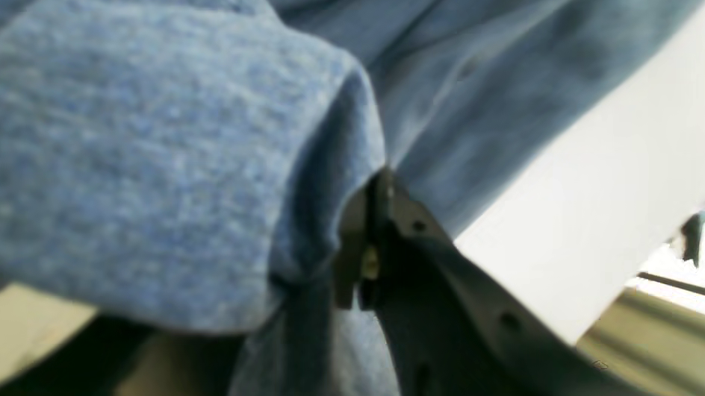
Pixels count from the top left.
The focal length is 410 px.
Q1. Can you tell how far point column 592, row 252 is from the camera?
A1. 22.2 cm

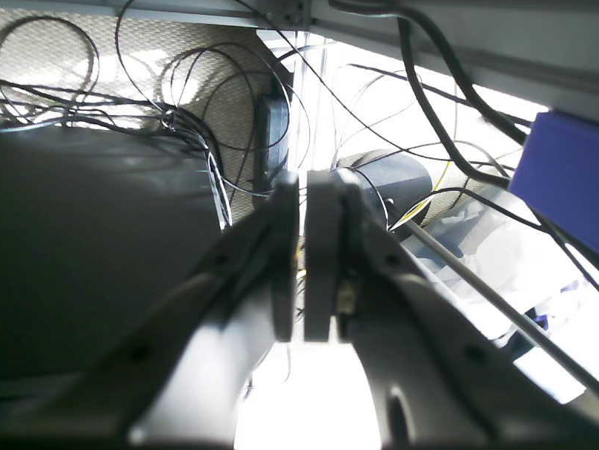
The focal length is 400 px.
Q2. Can you tell how far point column 96, row 191 is from the camera?
A2. 42.9 cm

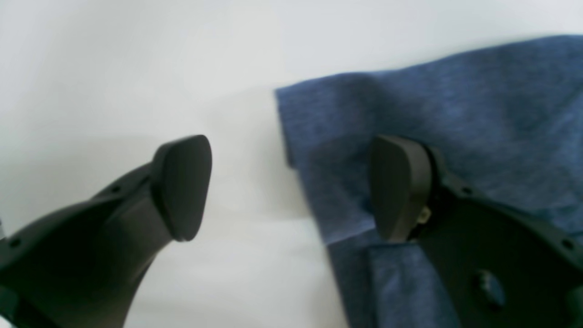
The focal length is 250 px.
Q3. Can you tell how far point column 120, row 106 is from the camera?
A3. 15.5 cm

